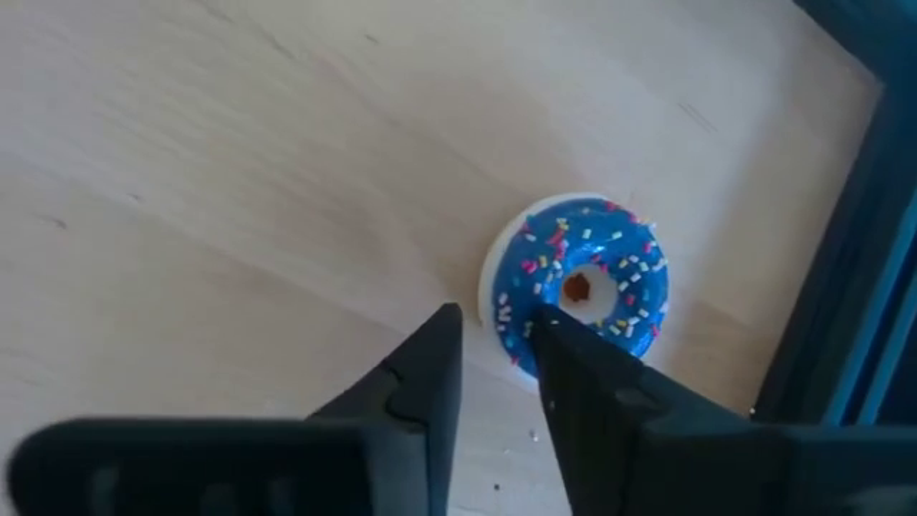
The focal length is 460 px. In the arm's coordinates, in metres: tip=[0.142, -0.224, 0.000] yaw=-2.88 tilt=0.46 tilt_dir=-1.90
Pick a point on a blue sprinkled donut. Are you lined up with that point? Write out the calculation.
Blue sprinkled donut: pixel (586, 287)
Going straight down, the gripper lands at: (504, 336)
Offset right in the image ≈ 0.024 m
Offset up in the image ≈ 0.011 m
Image right, in the arm's axes = (cos(yaw), sin(yaw)) = (cos(-2.88), sin(-2.88)) = (-0.966, -0.259)
Image up, in the arm's axes = (-sin(yaw), cos(yaw)) = (0.259, -0.966)
Move = offset right * image right + offset up * image up = 0.024 * (-0.966, -0.259) + 0.011 * (0.259, -0.966) = (-0.020, -0.017) m
Goal = tip + move = (0.142, -0.224) + (-0.020, -0.017) = (0.122, -0.241) m
Length of the move = sqrt((-0.020)^2 + (-0.017)^2) = 0.026 m
Lined up (within 0.02 m)? 0.026 >= 0.02, so no
